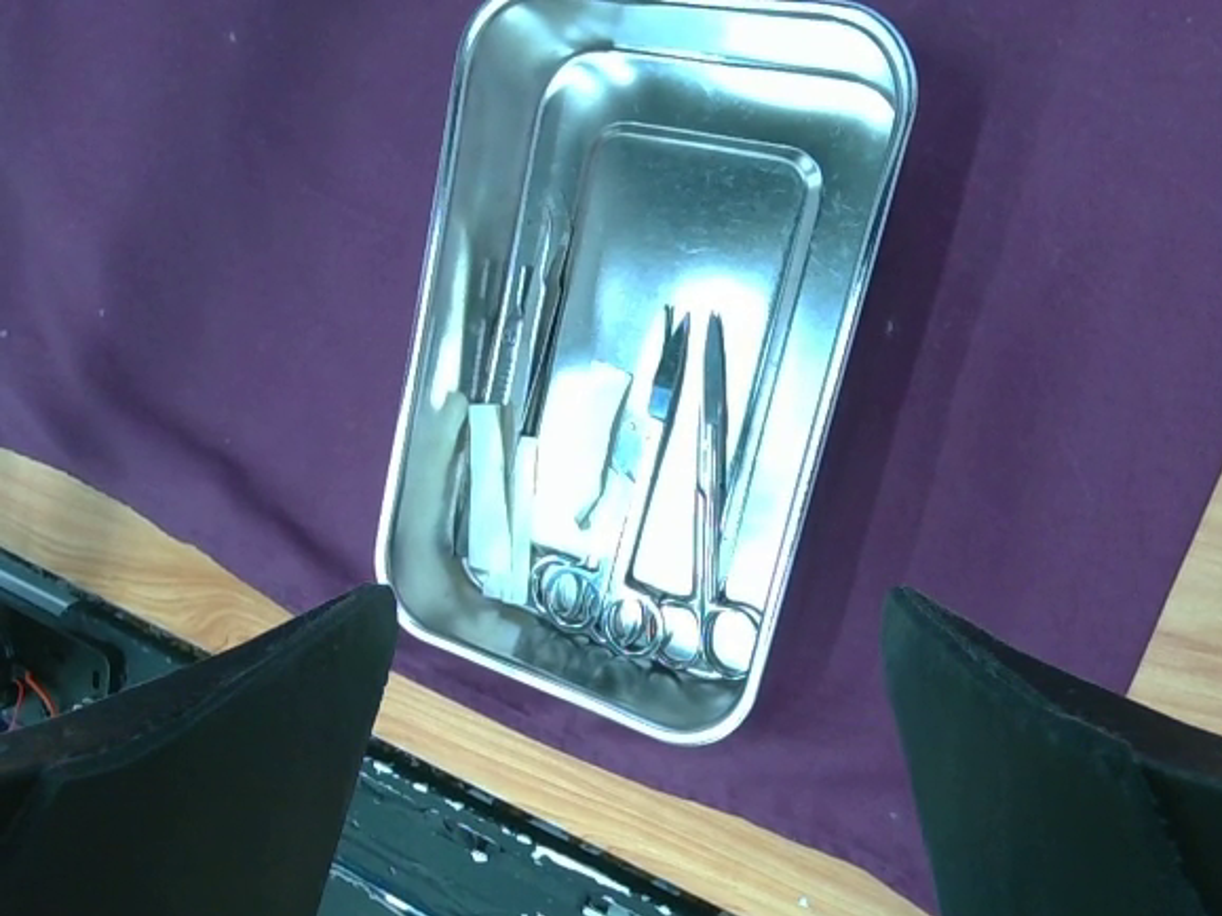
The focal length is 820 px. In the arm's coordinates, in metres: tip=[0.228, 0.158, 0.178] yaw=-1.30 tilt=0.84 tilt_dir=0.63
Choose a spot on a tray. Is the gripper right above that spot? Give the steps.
Tray: pixel (663, 188)
Where the gripper would land: (789, 530)
Offset right in the image ≈ -0.058 m
Offset up in the image ≈ 0.122 m
Image right, in the arm's axes = (cos(yaw), sin(yaw)) = (cos(-1.30), sin(-1.30)) = (0.267, -0.964)
Image up, in the arm's axes = (-sin(yaw), cos(yaw)) = (0.964, 0.267)
Move = offset right × image right + offset up × image up = -0.058 × (0.267, -0.964) + 0.122 × (0.964, 0.267) = (0.102, 0.088) m
Target = tip + move = (0.228, 0.158) + (0.102, 0.088) = (0.330, 0.246) m
Distance to move = √(0.102² + 0.088²) = 0.135 m
Lined up (within 0.02 m)? 0.135 ≥ 0.02, so no
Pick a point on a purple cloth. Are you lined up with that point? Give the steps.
Purple cloth: pixel (1123, 178)
Where the gripper would land: (789, 530)
Offset right in the image ≈ 0.096 m
Offset up in the image ≈ 0.110 m
Image right, in the arm's axes = (cos(yaw), sin(yaw)) = (cos(-1.30), sin(-1.30)) = (0.267, -0.964)
Image up, in the arm's axes = (-sin(yaw), cos(yaw)) = (0.964, 0.267)
Move = offset right × image right + offset up × image up = 0.096 × (0.267, -0.964) + 0.110 × (0.964, 0.267) = (0.132, -0.063) m
Target = tip + move = (0.228, 0.158) + (0.132, -0.063) = (0.360, 0.095) m
Distance to move = √(0.132² + (-0.063)²) = 0.146 m
Lined up (within 0.02 m)? 0.146 ≥ 0.02, so no
